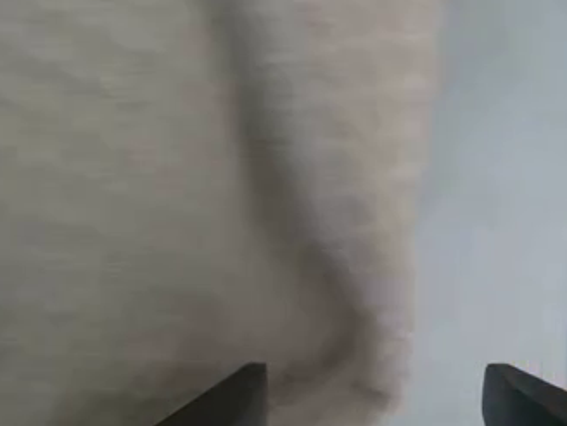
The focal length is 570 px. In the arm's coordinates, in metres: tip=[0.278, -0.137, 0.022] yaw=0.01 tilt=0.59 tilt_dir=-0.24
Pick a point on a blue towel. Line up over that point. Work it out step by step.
Blue towel: pixel (305, 198)
Going straight down, the gripper lands at: (298, 313)
Gap right in the picture ≈ 0.002 m
Gap up in the picture ≈ 0.028 m
Picture right, in the arm's axes = (cos(yaw), sin(yaw)) = (cos(0.01), sin(0.01)) = (1.000, 0.010)
Picture up, in the arm's axes = (-sin(yaw), cos(yaw)) = (-0.010, 1.000)
Move = gap right × picture right + gap up × picture up = 0.002 × (1.000, 0.010) + 0.028 × (-0.010, 1.000) = (0.002, 0.028) m
Goal = tip + move = (0.278, -0.137) + (0.002, 0.028) = (0.280, -0.109) m
Length of the move = √(0.002² + 0.028²) = 0.028 m
Already lined up (within 0.02 m)? 0.028 ≥ 0.02, so no
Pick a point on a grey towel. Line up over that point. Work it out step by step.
Grey towel: pixel (114, 198)
Going straight down, the gripper lands at: (298, 313)
Gap right in the picture ≈ -0.036 m
Gap up in the picture ≈ 0.033 m
Picture right, in the arm's axes = (cos(yaw), sin(yaw)) = (cos(0.01), sin(0.01)) = (1.000, 0.010)
Picture up, in the arm's axes = (-sin(yaw), cos(yaw)) = (-0.010, 1.000)
Move = gap right × picture right + gap up × picture up = -0.036 × (1.000, 0.010) + 0.033 × (-0.010, 1.000) = (-0.036, 0.033) m
Goal = tip + move = (0.278, -0.137) + (-0.036, 0.033) = (0.242, -0.104) m
Length of the move = √((-0.036)² + 0.033²) = 0.049 m
Already lined up (within 0.02 m)? 0.049 ≥ 0.02, so no
